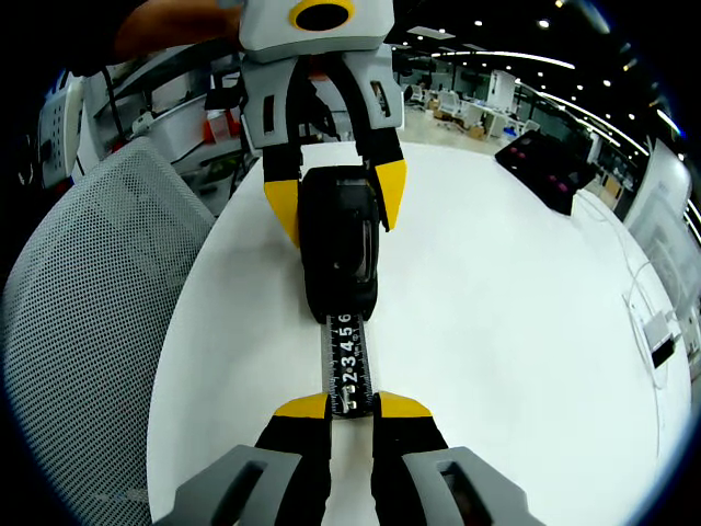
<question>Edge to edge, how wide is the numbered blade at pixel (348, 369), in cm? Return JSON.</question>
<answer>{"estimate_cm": 2.3}</answer>
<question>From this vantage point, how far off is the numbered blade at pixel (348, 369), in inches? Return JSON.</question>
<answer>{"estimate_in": 4.9}</answer>
